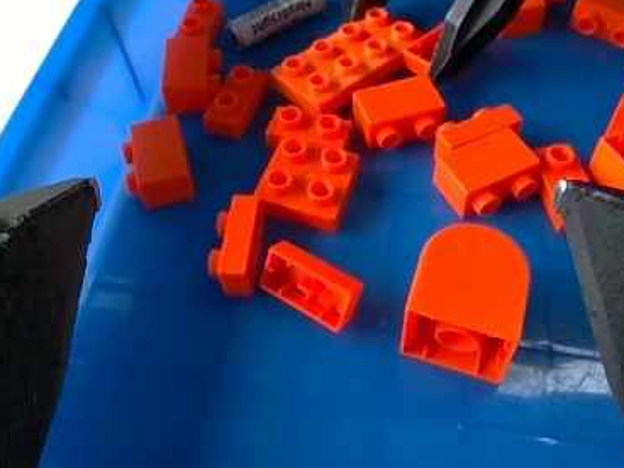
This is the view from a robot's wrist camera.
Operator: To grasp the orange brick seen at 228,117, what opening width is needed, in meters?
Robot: About 0.016 m.
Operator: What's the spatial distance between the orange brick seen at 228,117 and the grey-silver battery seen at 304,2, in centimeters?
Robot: About 6.9 cm.
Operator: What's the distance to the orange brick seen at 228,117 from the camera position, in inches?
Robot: About 10.1 in.
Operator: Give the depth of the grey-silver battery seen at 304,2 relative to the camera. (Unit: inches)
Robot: About 11.4 in.
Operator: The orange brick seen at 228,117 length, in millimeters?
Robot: About 30 mm.
